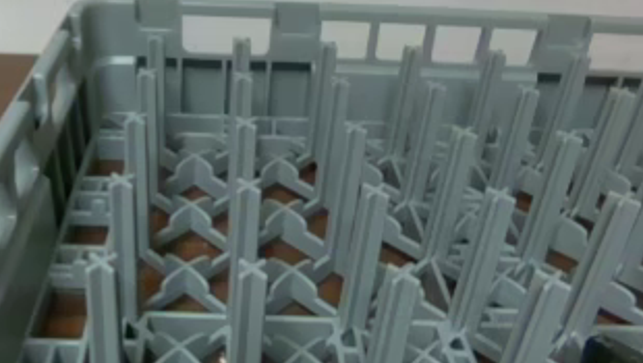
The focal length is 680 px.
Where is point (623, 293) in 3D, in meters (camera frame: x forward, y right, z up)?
(0.348, 0.143, -0.053)

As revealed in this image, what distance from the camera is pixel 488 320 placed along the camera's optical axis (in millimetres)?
322

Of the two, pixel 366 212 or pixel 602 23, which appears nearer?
pixel 366 212

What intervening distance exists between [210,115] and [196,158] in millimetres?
48

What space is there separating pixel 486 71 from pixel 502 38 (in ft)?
0.26

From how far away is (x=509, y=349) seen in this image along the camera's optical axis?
265mm

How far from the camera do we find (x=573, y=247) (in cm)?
37.0

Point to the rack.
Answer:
[399, 202]

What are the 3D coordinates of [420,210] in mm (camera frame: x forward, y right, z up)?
(393, 54, -16)

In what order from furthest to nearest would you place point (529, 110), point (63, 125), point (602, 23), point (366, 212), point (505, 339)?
point (602, 23)
point (529, 110)
point (63, 125)
point (505, 339)
point (366, 212)

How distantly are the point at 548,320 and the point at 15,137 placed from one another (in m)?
0.22

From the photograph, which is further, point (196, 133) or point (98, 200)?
point (196, 133)

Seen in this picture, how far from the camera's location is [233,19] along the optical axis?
431 millimetres

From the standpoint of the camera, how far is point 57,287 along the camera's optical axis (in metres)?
0.32

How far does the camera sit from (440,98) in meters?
0.38

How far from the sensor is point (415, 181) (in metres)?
0.40

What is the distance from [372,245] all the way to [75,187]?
0.596 feet

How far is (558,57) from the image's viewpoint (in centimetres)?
47.1
